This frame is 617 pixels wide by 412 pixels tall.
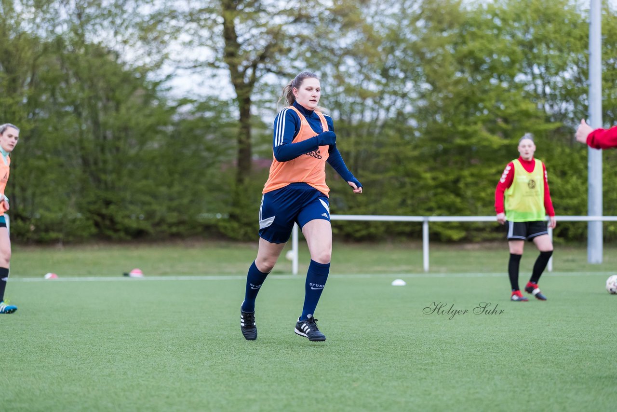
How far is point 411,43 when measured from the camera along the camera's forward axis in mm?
39719

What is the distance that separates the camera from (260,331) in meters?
10.3

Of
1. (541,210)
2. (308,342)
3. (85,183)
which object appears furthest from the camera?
(85,183)

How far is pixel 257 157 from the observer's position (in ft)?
132

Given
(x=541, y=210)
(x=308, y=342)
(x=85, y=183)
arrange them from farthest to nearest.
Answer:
(x=85, y=183), (x=541, y=210), (x=308, y=342)

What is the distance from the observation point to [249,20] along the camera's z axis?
3800cm

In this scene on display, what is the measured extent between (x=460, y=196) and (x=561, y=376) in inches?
1345

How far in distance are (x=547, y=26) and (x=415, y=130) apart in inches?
203

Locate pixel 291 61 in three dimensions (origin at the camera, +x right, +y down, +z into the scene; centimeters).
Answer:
(-49, -409, 3869)

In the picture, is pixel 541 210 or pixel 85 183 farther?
pixel 85 183

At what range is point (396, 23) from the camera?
4031 centimetres

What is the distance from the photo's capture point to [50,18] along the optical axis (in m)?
35.3

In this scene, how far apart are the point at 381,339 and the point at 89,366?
2.48 metres

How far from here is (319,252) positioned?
28.9 ft

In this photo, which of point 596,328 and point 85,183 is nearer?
point 596,328

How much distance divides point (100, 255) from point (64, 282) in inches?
479

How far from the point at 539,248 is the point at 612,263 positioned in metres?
13.6

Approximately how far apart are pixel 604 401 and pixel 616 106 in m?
32.1

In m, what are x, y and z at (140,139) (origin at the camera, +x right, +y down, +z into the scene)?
(-4.53, -1.80, 36.78)

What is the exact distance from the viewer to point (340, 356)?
7.91 metres

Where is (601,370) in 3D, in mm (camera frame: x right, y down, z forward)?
(1505, 845, 6984)

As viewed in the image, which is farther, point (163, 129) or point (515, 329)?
point (163, 129)

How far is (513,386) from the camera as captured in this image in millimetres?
6289
